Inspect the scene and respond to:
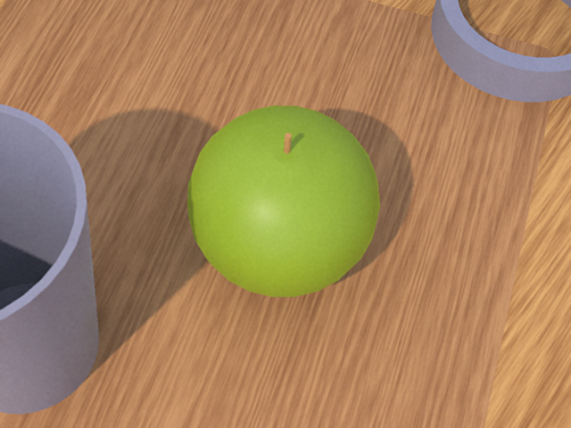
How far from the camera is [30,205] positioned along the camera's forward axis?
0.321 meters

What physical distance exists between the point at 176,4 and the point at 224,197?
0.583 ft

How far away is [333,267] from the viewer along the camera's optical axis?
0.332 meters

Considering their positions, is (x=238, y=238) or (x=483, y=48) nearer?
(x=238, y=238)

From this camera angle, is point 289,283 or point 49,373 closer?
point 49,373

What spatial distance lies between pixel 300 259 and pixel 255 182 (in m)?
0.034

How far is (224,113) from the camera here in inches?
16.66

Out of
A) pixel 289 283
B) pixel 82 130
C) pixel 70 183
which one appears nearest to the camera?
pixel 70 183

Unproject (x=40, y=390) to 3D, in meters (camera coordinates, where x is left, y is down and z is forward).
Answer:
(0.093, 0.067, 0.320)

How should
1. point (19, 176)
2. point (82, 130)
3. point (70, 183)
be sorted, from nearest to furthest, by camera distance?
point (70, 183), point (19, 176), point (82, 130)

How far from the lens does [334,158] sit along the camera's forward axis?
32.6cm

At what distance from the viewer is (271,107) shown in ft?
1.139

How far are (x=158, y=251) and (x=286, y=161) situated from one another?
9.3 centimetres

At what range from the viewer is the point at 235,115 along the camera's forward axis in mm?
423

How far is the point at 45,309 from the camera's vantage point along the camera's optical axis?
0.858 ft

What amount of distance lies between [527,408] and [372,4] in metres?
0.233

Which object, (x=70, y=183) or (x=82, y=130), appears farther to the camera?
(x=82, y=130)

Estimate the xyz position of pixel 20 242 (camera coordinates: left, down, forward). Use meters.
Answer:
(0.107, 0.011, 0.343)

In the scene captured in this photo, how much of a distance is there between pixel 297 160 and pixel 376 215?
46 mm

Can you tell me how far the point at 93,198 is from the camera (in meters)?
0.395

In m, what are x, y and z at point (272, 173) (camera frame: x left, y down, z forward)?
(0.005, -0.015, 0.319)

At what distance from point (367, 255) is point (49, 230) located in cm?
14.2

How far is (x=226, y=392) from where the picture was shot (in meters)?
0.351
